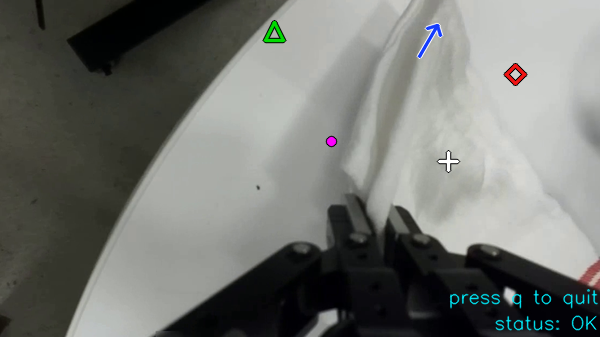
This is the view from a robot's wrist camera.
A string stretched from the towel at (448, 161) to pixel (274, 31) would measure 4.2 inches.
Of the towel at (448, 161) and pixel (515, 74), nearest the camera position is the towel at (448, 161).
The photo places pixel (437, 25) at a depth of 7.0 inches.
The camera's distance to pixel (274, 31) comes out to 7.3 inches.
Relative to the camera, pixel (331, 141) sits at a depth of 8.0 inches.
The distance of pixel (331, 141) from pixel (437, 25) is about 2.8 inches.
